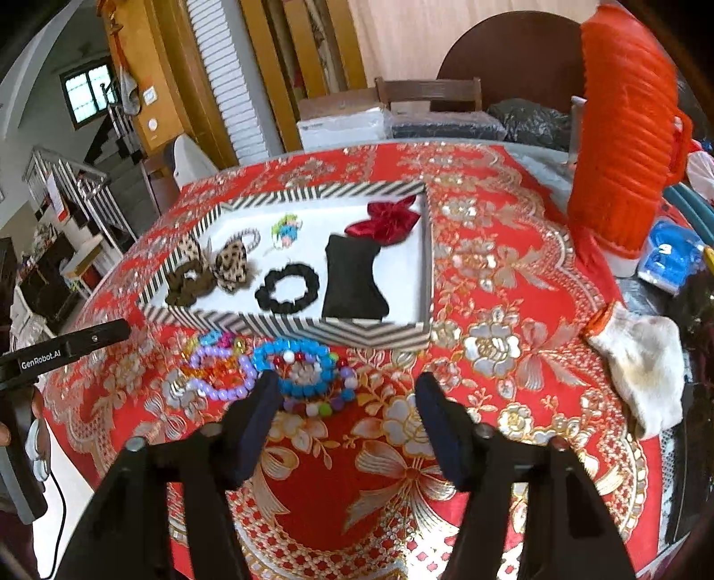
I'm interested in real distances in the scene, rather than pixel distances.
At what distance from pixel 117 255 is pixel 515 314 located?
285.6 cm

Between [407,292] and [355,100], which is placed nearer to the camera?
[407,292]

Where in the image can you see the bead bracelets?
(286, 366)

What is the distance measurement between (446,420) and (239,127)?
1.411 meters

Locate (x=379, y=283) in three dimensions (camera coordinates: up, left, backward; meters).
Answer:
(0.020, -0.033, -0.256)

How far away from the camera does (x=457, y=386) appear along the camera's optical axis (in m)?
0.175

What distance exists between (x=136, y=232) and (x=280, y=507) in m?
2.800

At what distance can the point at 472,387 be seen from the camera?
17.2 centimetres

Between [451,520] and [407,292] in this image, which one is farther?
[407,292]

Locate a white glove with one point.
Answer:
(643,366)

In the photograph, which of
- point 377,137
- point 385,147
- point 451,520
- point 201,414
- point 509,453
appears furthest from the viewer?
point 377,137

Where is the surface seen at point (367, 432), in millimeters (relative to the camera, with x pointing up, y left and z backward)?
(-84, -15, -168)

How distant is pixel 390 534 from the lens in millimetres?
118

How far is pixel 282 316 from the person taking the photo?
0.199m

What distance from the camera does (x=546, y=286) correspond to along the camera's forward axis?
21.4cm

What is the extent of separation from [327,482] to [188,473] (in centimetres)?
12.1

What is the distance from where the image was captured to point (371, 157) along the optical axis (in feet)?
1.689

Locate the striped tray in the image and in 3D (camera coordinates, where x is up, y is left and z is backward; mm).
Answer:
(286, 324), at (-14, 44, -205)

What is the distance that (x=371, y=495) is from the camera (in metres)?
0.138

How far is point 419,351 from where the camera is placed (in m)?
0.201

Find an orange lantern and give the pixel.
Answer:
(625, 134)

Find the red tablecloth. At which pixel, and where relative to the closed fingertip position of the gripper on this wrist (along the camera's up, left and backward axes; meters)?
(513, 286), offset (0.054, -0.159, -0.093)
